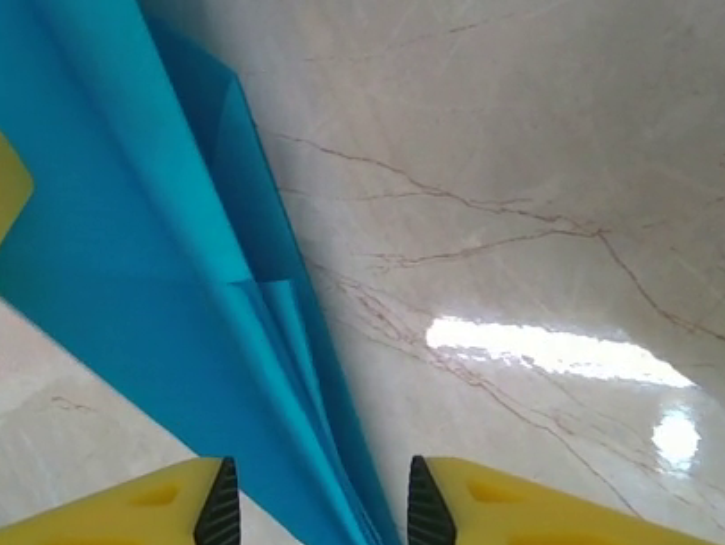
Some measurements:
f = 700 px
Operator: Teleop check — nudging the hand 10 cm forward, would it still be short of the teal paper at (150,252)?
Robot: No.
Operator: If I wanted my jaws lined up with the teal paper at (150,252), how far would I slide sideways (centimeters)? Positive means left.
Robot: 3.8
